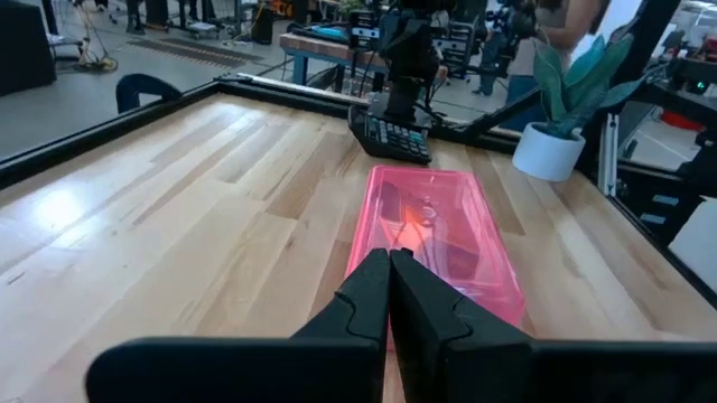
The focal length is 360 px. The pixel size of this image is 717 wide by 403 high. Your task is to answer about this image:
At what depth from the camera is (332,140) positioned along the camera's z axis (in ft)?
1.916

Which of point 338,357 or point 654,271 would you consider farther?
point 654,271

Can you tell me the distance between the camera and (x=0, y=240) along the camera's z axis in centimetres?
28.1

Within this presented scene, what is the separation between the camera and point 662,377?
3.6 centimetres

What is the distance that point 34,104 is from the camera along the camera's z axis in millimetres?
2506

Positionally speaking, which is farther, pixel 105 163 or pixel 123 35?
pixel 123 35

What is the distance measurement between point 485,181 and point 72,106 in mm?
3134

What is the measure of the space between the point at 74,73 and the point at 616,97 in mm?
4099

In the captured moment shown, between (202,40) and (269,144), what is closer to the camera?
(269,144)

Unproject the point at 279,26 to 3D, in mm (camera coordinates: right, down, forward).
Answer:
(-1040, -2275, 4595)

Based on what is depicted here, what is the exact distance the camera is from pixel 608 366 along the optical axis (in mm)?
35

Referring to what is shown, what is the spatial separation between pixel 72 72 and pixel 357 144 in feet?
12.618

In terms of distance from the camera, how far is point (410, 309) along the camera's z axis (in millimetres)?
77

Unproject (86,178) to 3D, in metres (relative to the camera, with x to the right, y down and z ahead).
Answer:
(-0.285, -0.027, 0.373)

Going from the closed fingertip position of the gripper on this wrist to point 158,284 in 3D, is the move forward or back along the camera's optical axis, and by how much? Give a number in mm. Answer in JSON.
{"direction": "forward", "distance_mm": 160}

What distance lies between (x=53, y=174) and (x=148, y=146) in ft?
0.358

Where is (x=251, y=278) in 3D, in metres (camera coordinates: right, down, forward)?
(-0.089, 0.059, 0.293)

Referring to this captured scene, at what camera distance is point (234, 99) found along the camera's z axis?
68.4cm

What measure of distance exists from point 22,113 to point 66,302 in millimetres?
3005

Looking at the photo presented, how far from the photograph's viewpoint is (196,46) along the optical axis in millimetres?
4277

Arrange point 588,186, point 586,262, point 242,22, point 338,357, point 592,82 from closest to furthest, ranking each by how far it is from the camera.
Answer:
point 338,357, point 586,262, point 592,82, point 588,186, point 242,22

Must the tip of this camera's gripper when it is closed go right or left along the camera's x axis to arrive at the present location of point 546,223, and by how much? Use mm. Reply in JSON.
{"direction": "right", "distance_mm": 227}

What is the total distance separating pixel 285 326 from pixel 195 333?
5.9cm

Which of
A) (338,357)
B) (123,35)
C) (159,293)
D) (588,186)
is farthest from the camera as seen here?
(123,35)

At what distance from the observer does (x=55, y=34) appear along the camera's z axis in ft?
10.903

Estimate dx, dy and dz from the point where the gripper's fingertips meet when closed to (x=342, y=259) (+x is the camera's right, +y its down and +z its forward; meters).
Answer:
(-0.027, 0.031, 0.223)

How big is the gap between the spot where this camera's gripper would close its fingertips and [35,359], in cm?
23.3
